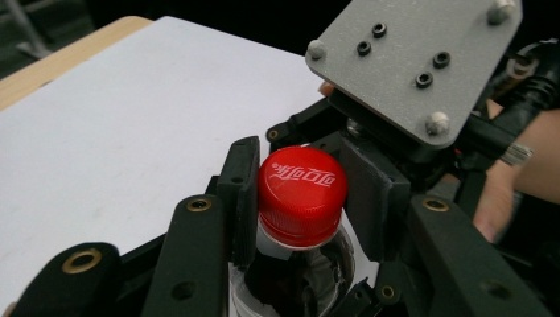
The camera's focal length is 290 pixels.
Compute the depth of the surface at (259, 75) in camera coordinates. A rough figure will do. around 0.46 m
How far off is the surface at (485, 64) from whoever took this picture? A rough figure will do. around 0.08 m
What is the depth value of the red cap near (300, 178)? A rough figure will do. around 0.10 m
